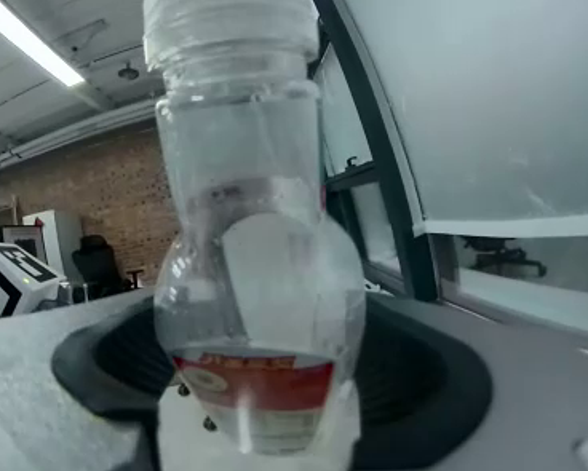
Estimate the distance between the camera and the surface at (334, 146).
Around 5.4 ft.
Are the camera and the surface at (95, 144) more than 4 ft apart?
Yes.
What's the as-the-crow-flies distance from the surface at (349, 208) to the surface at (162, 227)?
Around 7.4 ft.
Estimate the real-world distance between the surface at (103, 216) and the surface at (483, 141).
Around 12.0 ft.
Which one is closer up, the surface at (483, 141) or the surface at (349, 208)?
The surface at (483, 141).
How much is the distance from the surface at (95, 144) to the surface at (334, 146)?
Around 10.3 ft.
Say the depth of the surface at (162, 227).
Around 9.2 ft.
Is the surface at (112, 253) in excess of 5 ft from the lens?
Yes.
